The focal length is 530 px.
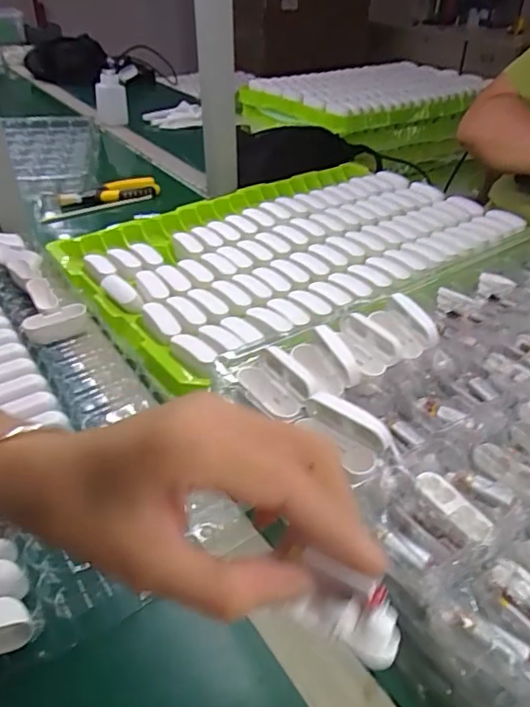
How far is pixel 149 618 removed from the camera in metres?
0.336

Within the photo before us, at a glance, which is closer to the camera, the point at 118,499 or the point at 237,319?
the point at 118,499

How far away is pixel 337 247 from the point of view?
69.3 cm

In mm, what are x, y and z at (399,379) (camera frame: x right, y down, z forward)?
(119, 24, 462)

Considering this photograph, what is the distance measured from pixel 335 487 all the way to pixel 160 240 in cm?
64.3

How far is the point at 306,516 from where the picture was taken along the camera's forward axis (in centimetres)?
18.1

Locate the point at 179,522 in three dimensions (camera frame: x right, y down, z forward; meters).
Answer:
(-0.029, 0.058, 0.176)

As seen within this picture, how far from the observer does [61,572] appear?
1.139ft

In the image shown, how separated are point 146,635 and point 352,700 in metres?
0.134

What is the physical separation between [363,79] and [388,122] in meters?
0.296

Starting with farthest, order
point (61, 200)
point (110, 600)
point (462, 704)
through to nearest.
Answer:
point (61, 200) → point (110, 600) → point (462, 704)

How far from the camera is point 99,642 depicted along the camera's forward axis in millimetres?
321

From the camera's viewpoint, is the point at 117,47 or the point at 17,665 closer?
the point at 17,665

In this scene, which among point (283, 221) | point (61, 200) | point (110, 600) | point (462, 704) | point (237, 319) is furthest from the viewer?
point (61, 200)

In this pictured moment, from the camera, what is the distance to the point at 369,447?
0.344 meters

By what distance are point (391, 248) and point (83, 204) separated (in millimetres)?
546

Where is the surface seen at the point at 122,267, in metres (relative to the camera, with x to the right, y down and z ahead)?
(-0.176, -0.105, 0.665)

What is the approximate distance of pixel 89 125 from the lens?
1260 millimetres

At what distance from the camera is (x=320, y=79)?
138.0 centimetres

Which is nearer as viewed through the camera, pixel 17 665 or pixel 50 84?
pixel 17 665

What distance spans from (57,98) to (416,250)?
1399 millimetres

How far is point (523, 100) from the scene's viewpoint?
807 millimetres

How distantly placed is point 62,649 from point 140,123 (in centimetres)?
127.7
